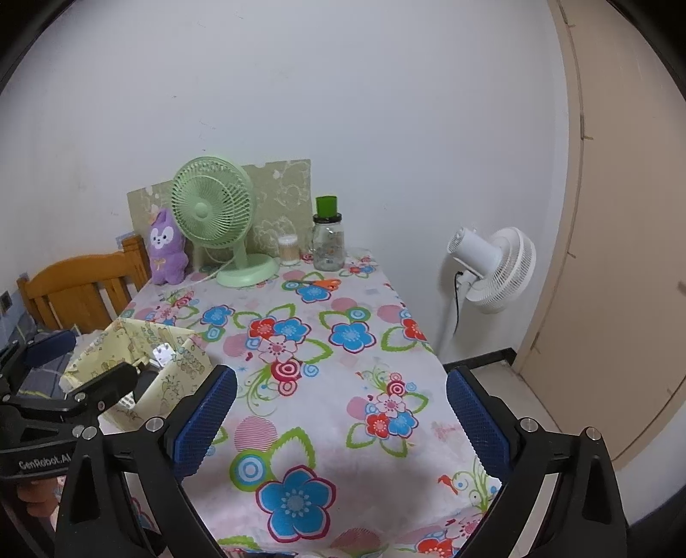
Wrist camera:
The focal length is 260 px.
What's the depth to the surface at (348, 497)? A rough figure will do. Tell me briefly.

Close to 218 mm.

Camera-to-box seen at (141, 343) range? A rough figure will do. Tell me briefly.

347 mm from the camera.

Check the photo: how much farther is the surface at (555, 400) than the surface at (238, 419)? A rough figure will do. Tell me briefly.

Around 587 mm deeper.

What depth does the camera see the surface at (509, 365) at? A rough figure will do. Tell me briefly.

1260 mm.

Say how much deeper the surface at (257, 274) sits than the surface at (225, 238). A rough figure will do. Tell me briefly.

It's 104 mm farther away.

Please tell me the depth of the surface at (338, 313) as seen from the camera. A rough figure will do. Tell me briefly.

It's about 515 mm away.

